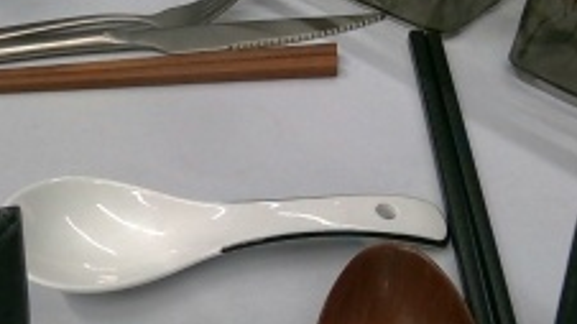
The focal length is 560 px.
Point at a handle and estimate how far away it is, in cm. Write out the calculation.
Position in the image: (402, 218)
Endpoints: (223, 226), (443, 218)
Apparent size = sqrt((443 - 223)^2 + (226 - 218)^2) = 220 px
True size: about 6.6 cm
Distance = focal length * true size / apparent size = 560 * 6.6 / 220 = 16.8 cm
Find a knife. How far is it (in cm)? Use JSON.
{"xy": [259, 34], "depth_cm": 24.8}
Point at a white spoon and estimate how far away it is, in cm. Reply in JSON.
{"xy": [113, 233], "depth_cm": 16.9}
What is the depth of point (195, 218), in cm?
17.0
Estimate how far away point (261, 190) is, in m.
0.19
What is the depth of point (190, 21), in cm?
26.3
